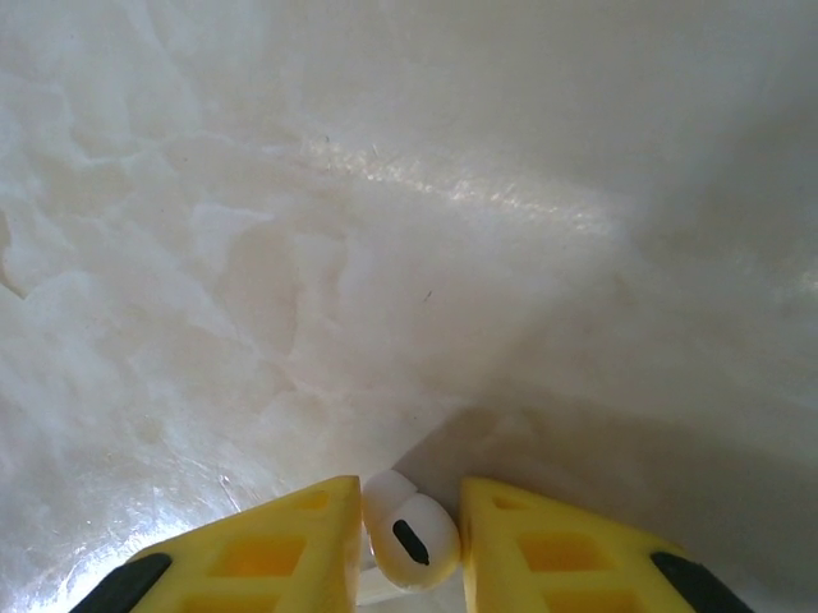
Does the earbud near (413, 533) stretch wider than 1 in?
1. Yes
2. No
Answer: 2. No
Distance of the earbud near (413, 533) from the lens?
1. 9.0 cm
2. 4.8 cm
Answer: 1. 9.0 cm
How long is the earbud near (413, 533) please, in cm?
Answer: 2.1 cm
